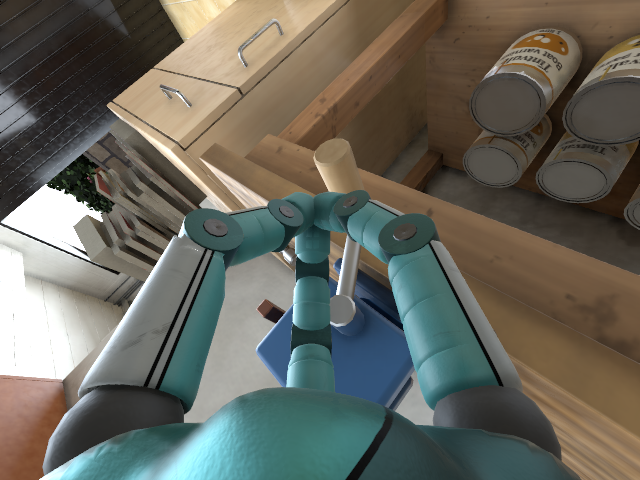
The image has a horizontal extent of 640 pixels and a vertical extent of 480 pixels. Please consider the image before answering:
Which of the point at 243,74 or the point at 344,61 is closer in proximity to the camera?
the point at 243,74

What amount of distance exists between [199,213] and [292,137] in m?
0.45

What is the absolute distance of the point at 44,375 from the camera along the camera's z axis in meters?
1.65

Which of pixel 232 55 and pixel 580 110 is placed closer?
pixel 580 110

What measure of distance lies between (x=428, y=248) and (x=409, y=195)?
0.842 ft

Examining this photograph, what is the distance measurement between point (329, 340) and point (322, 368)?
13 millimetres

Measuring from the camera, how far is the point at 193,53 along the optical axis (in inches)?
31.49

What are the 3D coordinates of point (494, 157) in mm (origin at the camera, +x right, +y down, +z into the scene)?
(427, -202, 653)

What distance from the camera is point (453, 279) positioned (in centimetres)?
6.7

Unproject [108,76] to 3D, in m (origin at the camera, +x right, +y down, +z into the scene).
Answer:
(-1.560, -1.206, 1.970)

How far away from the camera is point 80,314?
2.35 meters

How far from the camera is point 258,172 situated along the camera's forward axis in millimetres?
384

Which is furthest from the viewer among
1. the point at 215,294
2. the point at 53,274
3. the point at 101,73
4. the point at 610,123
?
the point at 53,274

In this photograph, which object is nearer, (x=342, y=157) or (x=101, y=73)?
(x=342, y=157)

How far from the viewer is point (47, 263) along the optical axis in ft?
7.66

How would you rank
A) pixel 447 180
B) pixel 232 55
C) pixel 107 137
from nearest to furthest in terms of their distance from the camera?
pixel 232 55 < pixel 447 180 < pixel 107 137

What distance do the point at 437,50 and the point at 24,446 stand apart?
5.587ft

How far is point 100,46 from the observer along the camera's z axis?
1851mm

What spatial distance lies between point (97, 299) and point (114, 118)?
70.86 inches

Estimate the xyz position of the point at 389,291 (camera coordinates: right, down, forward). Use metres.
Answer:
(0.067, 0.050, 0.257)

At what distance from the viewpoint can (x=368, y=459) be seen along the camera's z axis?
2.4 centimetres

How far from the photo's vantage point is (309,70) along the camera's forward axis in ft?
2.14

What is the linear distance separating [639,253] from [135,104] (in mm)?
1384
